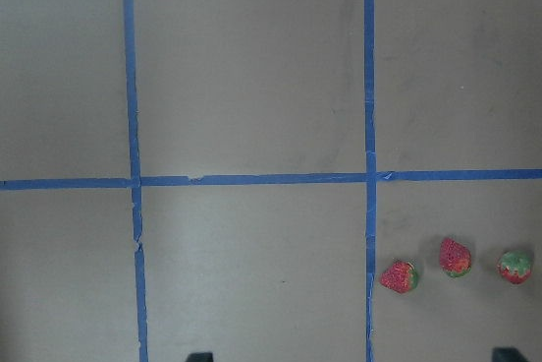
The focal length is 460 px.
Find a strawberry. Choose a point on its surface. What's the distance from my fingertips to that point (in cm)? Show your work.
Where the fingertips would meet: pixel (350, 360), depth ≈ 16.0 cm
Strawberry: pixel (400, 277), depth ≈ 45.4 cm
Forward = object depth - fingertip depth = 45.4 - 16.0 = 29.4 cm
Right of the fingertips ≈ 7.2 cm
Down from the fingertips ≈ 2.3 cm
Total distance = sqrt(forward^2 + right^2 + down^2) = sqrt(29.4^2 + 7.2^2 + 2.3^2) = 30.4 cm
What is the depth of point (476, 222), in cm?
47.4
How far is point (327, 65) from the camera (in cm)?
45.8
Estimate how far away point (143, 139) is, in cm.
46.6
